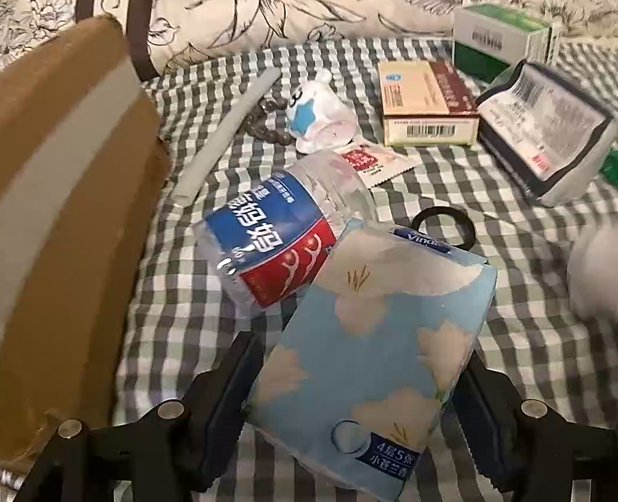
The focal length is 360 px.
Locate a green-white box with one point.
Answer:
(507, 36)

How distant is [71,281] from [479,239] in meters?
0.22

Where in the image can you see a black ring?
(445,223)

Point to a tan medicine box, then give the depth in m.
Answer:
(427, 107), 0.242 m

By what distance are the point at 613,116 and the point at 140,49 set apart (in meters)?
0.49

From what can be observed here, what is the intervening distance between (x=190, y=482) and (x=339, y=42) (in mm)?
433

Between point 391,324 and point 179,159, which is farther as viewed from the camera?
point 179,159

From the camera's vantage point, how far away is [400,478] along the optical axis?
7.8 cm

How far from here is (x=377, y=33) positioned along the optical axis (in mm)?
374

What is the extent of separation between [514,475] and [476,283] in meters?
0.05

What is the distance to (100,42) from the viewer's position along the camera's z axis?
175 mm

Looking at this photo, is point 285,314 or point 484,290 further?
point 285,314

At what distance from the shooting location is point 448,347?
0.09 meters

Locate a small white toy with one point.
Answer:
(320, 119)

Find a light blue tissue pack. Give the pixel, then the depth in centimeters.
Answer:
(382,344), 9.3 centimeters

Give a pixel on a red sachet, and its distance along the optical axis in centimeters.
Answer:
[374,161], 24.7 centimeters

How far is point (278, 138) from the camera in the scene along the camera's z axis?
293 mm

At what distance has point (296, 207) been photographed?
171mm

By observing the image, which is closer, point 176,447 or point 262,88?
point 176,447

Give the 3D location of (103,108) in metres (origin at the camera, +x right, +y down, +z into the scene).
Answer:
(-0.127, -0.084, 0.183)

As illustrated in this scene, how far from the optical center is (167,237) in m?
0.24

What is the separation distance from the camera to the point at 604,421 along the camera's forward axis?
12.5 cm

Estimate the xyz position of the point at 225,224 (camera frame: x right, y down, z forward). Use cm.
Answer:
(-4.0, -1.2, 17.0)
